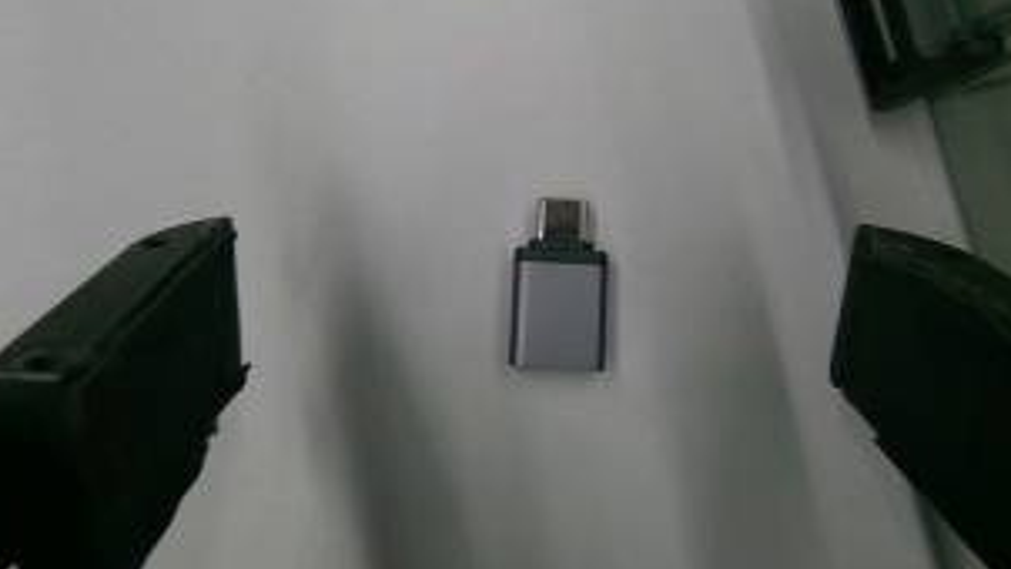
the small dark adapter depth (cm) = 11.3
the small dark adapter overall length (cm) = 2.6
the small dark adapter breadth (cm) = 1.4
